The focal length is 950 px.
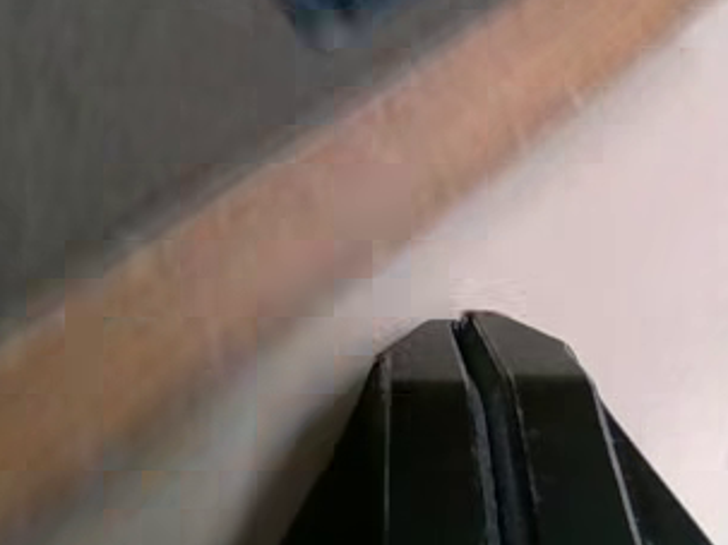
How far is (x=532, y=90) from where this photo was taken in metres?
0.090

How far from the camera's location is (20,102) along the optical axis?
78 mm

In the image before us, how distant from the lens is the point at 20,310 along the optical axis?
0.244ft

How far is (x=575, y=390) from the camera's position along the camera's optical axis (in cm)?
7.6

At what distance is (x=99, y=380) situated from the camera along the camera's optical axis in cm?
7.6

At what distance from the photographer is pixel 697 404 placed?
0.356 ft

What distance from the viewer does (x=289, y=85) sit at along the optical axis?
0.086 m

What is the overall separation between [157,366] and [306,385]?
1.4cm

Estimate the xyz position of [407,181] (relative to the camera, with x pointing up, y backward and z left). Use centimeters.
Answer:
(0.8, -8.7, -0.4)

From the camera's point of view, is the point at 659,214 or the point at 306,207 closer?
the point at 306,207

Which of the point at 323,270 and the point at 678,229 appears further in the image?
the point at 678,229

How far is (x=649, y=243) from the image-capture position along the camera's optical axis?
0.110 m

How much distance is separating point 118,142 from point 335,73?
0.068ft

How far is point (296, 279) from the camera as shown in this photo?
82mm

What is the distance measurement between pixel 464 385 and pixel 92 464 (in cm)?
3.1

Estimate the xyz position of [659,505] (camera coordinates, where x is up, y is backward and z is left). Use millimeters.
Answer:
(-17, -69, -22)

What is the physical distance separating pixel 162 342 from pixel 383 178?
0.96 inches

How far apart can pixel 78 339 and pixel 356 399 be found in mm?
26

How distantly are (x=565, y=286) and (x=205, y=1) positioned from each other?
1.78 inches

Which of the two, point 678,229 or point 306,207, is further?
point 678,229

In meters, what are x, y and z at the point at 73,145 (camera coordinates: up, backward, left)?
(0.010, -0.078, 0.024)
